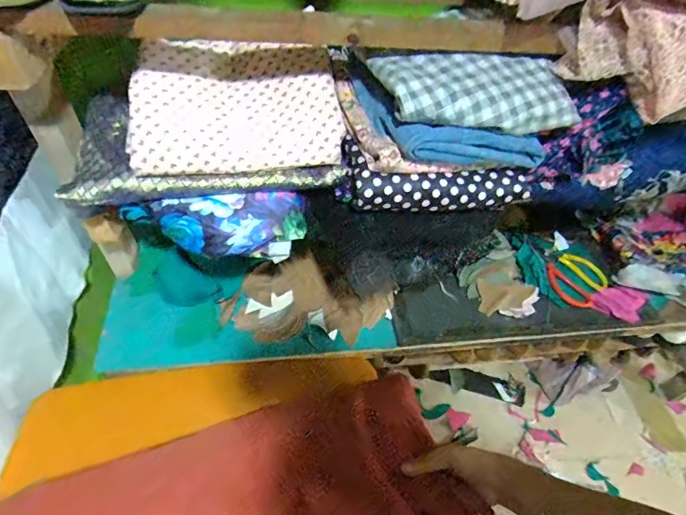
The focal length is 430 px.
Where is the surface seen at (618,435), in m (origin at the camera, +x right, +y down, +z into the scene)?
(0.812, 0.524, 1.253)

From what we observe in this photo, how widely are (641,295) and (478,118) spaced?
2.033ft

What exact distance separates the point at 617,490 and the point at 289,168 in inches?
50.47

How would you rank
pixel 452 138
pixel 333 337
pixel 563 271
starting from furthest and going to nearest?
pixel 563 271
pixel 333 337
pixel 452 138

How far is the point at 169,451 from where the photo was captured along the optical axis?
438 millimetres

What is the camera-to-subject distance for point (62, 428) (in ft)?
1.694

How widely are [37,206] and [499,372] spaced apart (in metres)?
1.318

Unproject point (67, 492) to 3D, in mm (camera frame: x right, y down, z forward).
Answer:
(-260, 222, 401)

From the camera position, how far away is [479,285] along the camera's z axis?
0.820m

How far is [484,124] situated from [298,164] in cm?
22.2

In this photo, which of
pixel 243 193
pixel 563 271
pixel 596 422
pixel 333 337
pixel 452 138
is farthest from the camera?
pixel 596 422

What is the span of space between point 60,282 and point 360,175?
1.749ft

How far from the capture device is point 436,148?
1.609ft

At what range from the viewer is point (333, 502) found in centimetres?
44.3

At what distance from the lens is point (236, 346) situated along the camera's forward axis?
0.763 meters

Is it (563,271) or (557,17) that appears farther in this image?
(563,271)

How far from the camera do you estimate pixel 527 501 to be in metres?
0.435

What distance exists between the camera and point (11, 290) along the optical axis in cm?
55.5

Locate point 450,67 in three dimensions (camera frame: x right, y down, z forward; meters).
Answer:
(0.123, -0.216, 0.484)

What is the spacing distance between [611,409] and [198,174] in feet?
4.580

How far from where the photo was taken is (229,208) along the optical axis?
53.6cm

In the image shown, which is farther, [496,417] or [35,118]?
[496,417]

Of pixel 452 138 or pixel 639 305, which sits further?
pixel 639 305
